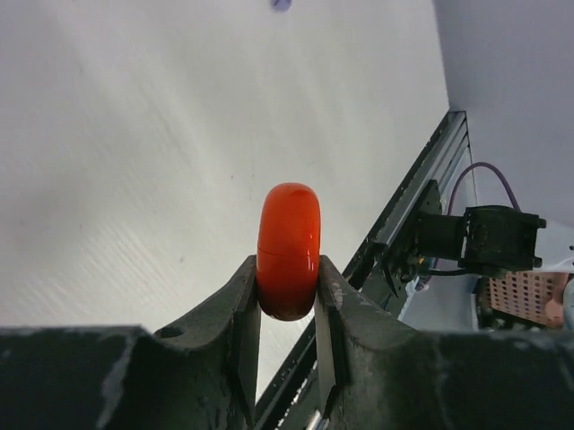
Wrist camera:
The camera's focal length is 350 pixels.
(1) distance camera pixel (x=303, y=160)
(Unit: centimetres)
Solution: 32.0 centimetres
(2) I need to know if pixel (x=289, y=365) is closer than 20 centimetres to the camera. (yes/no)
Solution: no
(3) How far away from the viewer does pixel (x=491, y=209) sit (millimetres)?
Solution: 426 millimetres
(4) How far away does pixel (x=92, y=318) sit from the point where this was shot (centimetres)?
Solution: 19.2 centimetres
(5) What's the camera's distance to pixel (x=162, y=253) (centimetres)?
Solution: 22.1 centimetres
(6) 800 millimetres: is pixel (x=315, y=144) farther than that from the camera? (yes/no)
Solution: no
